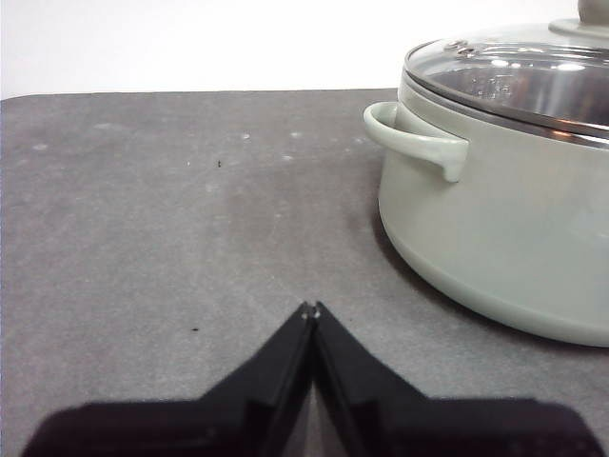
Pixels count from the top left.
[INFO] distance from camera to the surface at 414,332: 27.8 centimeters.
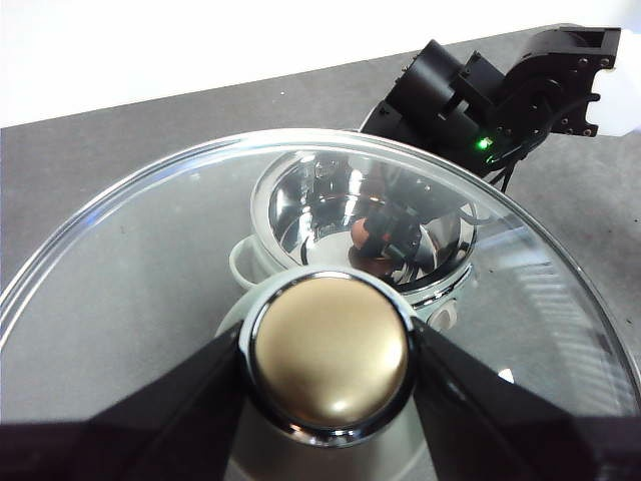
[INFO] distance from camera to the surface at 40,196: 64.3 centimeters.
